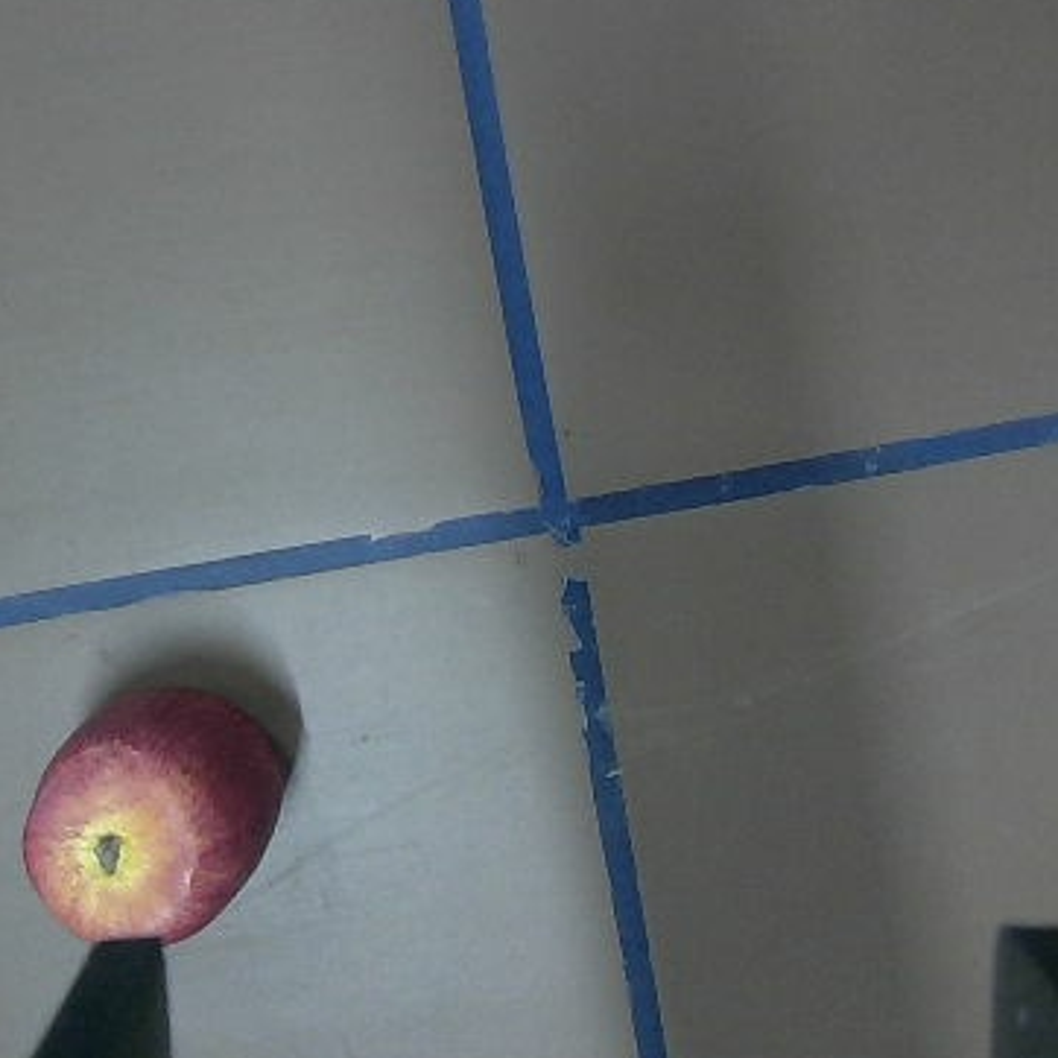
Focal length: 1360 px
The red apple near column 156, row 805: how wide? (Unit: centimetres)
8.2 centimetres
